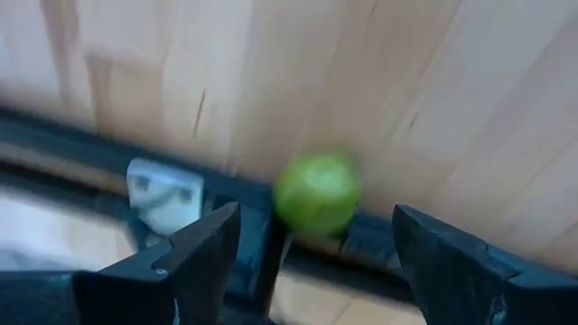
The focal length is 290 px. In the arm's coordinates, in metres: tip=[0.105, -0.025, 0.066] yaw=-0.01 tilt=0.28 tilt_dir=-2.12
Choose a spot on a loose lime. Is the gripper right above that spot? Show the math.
Loose lime: pixel (316, 193)
Where the gripper would land: (329, 119)
Offset right in the image ~ -0.003 m
Offset up in the image ~ -0.030 m
Image right, in the arm's axes = (cos(yaw), sin(yaw)) = (cos(-0.01), sin(-0.01)) = (1.000, -0.010)
Image up, in the arm's axes = (-sin(yaw), cos(yaw)) = (0.010, 1.000)
Move = offset right * image right + offset up * image up = -0.003 * (1.000, -0.010) + (-0.030) * (0.010, 1.000) = (-0.003, -0.030) m
Target = tip + move = (0.105, -0.025) + (-0.003, -0.030) = (0.102, -0.055) m
Length of the move = sqrt((-0.003)**2 + (-0.030)**2) = 0.030 m
Lined up (within 0.02 m)? 0.030 >= 0.02, so no
